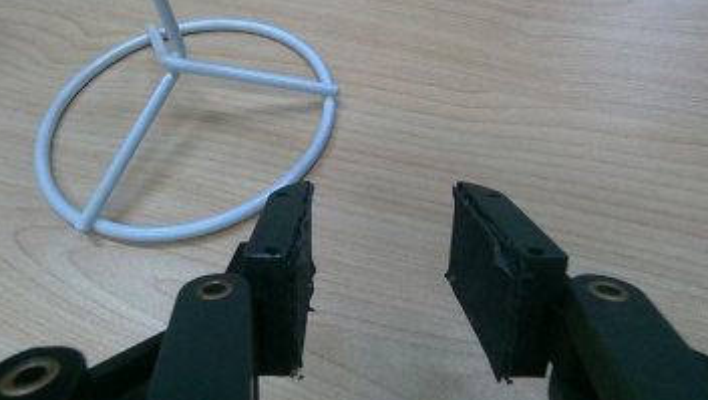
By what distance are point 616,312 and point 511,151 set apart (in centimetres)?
13.0

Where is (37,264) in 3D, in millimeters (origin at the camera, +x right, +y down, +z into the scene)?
(-121, 24, 163)

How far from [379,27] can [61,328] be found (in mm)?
197

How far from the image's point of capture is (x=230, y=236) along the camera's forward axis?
167mm

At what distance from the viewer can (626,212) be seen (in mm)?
166

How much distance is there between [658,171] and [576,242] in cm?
5.1

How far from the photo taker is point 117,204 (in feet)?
0.581

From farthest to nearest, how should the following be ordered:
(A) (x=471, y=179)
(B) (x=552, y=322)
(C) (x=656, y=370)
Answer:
1. (A) (x=471, y=179)
2. (B) (x=552, y=322)
3. (C) (x=656, y=370)

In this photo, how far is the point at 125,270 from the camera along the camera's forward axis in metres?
0.161

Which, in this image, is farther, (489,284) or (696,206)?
(696,206)

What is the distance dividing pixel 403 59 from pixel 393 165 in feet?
0.221

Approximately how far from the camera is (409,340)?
143 millimetres

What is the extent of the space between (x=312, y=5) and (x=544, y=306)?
22.4cm

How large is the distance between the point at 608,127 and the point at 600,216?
0.154ft

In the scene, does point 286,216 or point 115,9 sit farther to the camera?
point 115,9

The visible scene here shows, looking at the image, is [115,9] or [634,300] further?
[115,9]

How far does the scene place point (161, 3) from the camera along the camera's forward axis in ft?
0.537

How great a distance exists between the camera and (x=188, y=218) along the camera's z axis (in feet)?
0.564

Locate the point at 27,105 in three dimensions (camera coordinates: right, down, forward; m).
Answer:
(-0.163, -0.047, 0.212)

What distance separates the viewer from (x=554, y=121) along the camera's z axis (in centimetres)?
19.1

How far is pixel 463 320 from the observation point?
0.480 ft

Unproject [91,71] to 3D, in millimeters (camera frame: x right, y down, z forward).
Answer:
(-135, -66, 218)

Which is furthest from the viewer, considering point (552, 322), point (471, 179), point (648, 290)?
point (471, 179)
